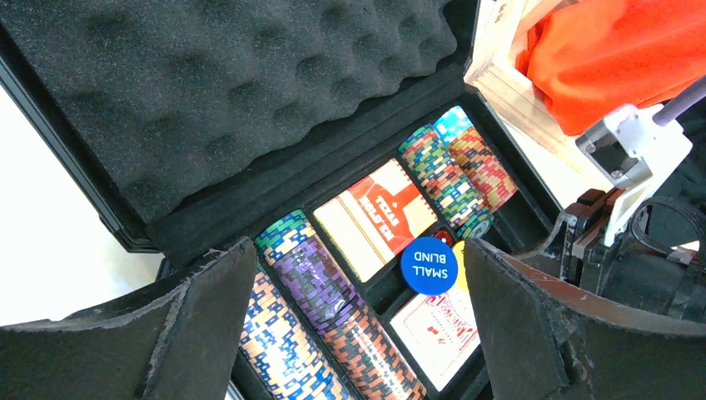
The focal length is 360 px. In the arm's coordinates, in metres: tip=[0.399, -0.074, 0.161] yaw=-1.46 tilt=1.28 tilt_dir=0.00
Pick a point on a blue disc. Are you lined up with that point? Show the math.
Blue disc: at (430, 267)
Spot straight below the gripper: (303, 283)
Offset right in the picture ≈ 0.107 m
Offset up in the picture ≈ 0.022 m
Picture right, in the arm's axes = (cos(yaw), sin(yaw)) = (cos(-1.46), sin(-1.46)) = (0.111, -0.994)
Picture up, in the arm's axes = (-sin(yaw), cos(yaw)) = (0.994, 0.111)
Move = offset right × picture right + offset up × picture up = 0.107 × (0.111, -0.994) + 0.022 × (0.994, 0.111) = (0.034, -0.104) m
New position = tip + move = (0.399, -0.074) + (0.034, -0.104) = (0.433, -0.178) m
Distance to move = √(0.034² + (-0.104)²) = 0.109 m
Lined up (within 0.02 m)? 0.109 ≥ 0.02, so no
